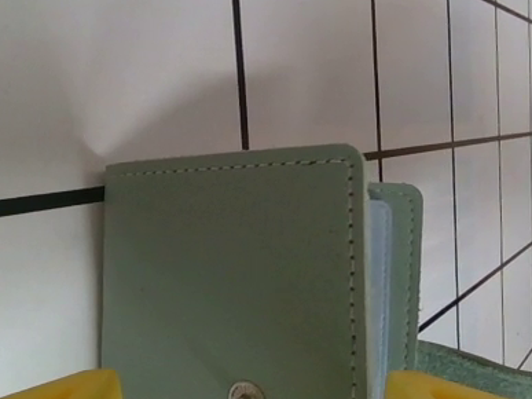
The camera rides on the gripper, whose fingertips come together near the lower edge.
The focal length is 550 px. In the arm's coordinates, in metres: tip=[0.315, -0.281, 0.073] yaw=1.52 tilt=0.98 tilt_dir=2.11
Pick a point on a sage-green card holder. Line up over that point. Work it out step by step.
Sage-green card holder: pixel (239, 290)
Spot straight below the gripper: (51, 339)
Offset right in the image ≈ 0.016 m
Offset up in the image ≈ 0.015 m
Image right, in the arm's axes = (cos(yaw), sin(yaw)) = (cos(1.52), sin(1.52)) = (0.051, 0.999)
Image up, in the arm's axes = (-sin(yaw), cos(yaw)) = (-0.999, 0.051)
Move = offset right * image right + offset up * image up = 0.016 * (0.051, 0.999) + 0.015 * (-0.999, 0.051) = (-0.014, 0.017) m
Target = tip + move = (0.315, -0.281) + (-0.014, 0.017) = (0.301, -0.264) m
Length of the move = sqrt((-0.014)^2 + 0.017^2) = 0.022 m
Lined up before moving (within 0.02 m)? 0.022 >= 0.02, so no
